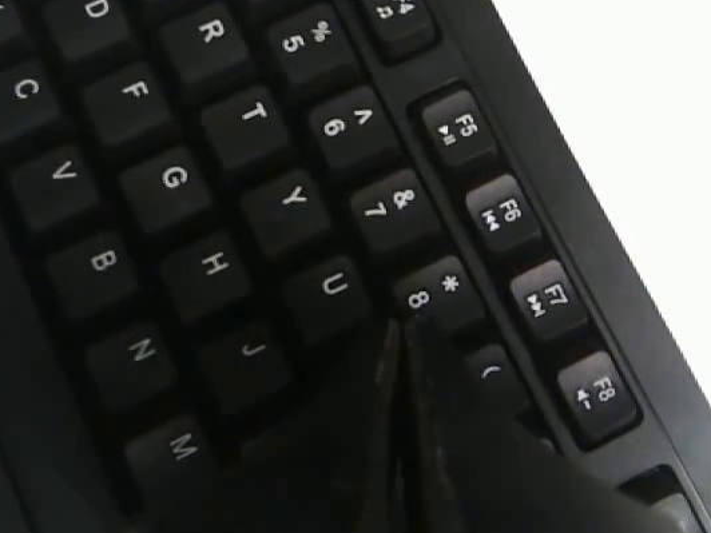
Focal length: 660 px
How far in front of the end effector tip, along its axis, is the key located at (131, 369)? 5 mm
How far should you strafe to line up with the key located at (131, 369)? left: 50 mm
What advance is still needed to bring the fingertips level with the keyboard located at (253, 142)? 26 mm
left or right of the jaws: the keyboard left
